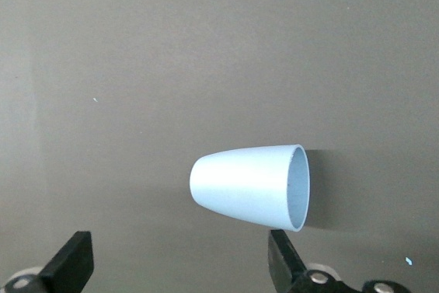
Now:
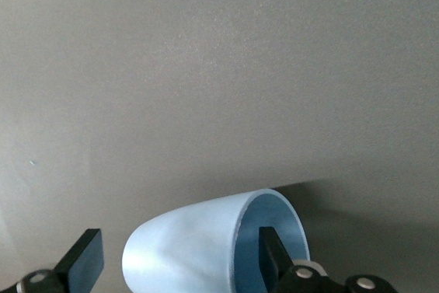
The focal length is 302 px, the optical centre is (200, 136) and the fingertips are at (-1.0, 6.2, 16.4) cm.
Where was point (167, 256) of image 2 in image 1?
[233, 181]
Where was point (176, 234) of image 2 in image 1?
[239, 166]
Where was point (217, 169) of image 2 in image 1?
[261, 129]
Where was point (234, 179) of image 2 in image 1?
[270, 136]
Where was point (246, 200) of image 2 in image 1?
[293, 150]
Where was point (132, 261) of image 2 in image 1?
[201, 181]
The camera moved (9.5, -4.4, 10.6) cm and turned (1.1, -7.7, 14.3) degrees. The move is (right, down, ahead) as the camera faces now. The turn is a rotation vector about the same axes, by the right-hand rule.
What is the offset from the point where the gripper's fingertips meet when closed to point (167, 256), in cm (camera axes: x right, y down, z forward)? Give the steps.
Same point in image 1: (233, 181)
Lens distortion: small
Corrected for the turn = (233, 181) rotated by (-1.1, 7.7, -14.3) degrees = (286, 173)
Disparity in x = 286 − 167 = 119 px
Pixels from centre = 286 − 200 = 86 px
Depth = (focal length × move right − pixels from centre × move ahead) ÷ disparity = (302 × 9.5 − 86 × 10.6) ÷ 119 = (2869 − 911.6) ÷ 119 = 1957.4 ÷ 119 = 16.4 cm
Right of the camera = (x − centre x) × depth ÷ focal length = (167 − 200) × 16.4 ÷ 302 = -1.8 cm
Down from the camera = (y − centre y) × depth ÷ focal length = (256 − 136) × 16.4 ÷ 302 = 6.5 cm
From the fingertips = (right, down, depth) − fingertips = (-1.8, 6.5, 16.4) − (-1.0, 6.2, 16.4) = (-0.8, 0.3, 0.0) cm
Between the fingers? yes
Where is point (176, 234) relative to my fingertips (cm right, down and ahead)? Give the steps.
Same point in image 1: (239, 166)
Lens distortion: small
Corrected for the turn = (239, 166) rotated by (-1.1, 7.7, -14.3) degrees = (288, 157)
Disparity in x = 288 − 176 = 112 px
Pixels from centre = 288 − 200 = 88 px
Depth = (focal length × move right − pixels from centre × move ahead) ÷ disparity = (302 × 9.5 − 88 × 10.6) ÷ 112 = (2869 − 932.8) ÷ 112 = 1936.2 ÷ 112 = 17.3 cm
Right of the camera = (x − centre x) × depth ÷ focal length = (176 − 200) × 17.3 ÷ 302 = -1.4 cm
Down from the camera = (y − centre y) × depth ÷ focal length = (234 − 136) × 17.3 ÷ 302 = 5.6 cm
From the fingertips = (right, down, depth) − fingertips = (-1.4, 5.6, 17.3) − (-1.0, 6.2, 16.4) = (-0.4, -0.6, 0.9) cm
Between the fingers? maybe
